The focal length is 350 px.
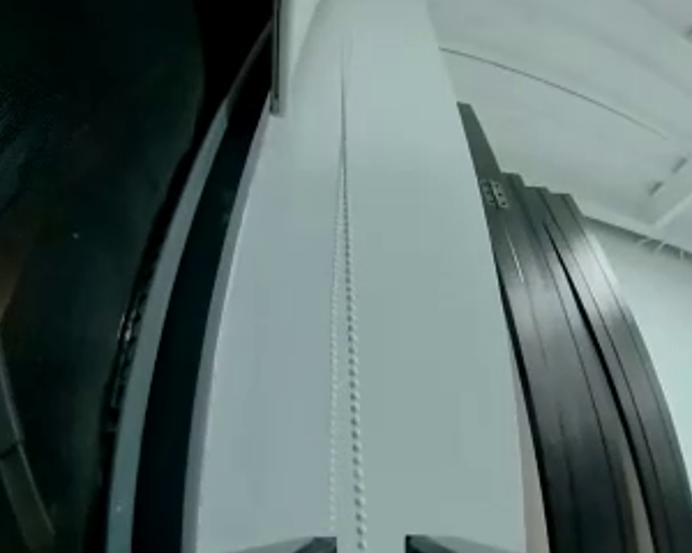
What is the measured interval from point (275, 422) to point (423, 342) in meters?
0.136

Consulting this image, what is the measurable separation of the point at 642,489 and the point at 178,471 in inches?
26.20

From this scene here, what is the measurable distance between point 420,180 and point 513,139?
1.804 metres

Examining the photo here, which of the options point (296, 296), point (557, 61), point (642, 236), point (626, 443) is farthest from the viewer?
point (642, 236)

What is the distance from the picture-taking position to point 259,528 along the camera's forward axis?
0.616 ft

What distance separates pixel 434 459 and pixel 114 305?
0.240m

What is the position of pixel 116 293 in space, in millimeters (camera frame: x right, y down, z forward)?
(-135, 5, 189)

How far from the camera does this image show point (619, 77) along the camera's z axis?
4.737 feet

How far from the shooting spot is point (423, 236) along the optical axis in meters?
0.348

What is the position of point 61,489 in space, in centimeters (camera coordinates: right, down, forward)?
(-13.9, 9.1, 11.9)

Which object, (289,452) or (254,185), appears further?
(254,185)

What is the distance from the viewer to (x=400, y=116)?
464 mm

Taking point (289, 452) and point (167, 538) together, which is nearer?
point (167, 538)

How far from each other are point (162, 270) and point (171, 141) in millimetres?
103

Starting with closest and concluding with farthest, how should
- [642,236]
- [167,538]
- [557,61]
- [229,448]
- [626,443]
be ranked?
[167,538], [229,448], [626,443], [557,61], [642,236]

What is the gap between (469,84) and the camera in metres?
1.641

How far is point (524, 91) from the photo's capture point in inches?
63.89

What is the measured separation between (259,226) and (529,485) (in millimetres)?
367

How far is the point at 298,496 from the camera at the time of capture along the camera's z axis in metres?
0.203

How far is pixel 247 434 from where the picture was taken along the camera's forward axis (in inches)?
8.80

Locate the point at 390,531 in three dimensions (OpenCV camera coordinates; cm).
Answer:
(3.0, 17.4, 19.6)

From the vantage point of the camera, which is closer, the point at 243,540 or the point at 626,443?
the point at 243,540

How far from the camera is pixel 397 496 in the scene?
0.210 m
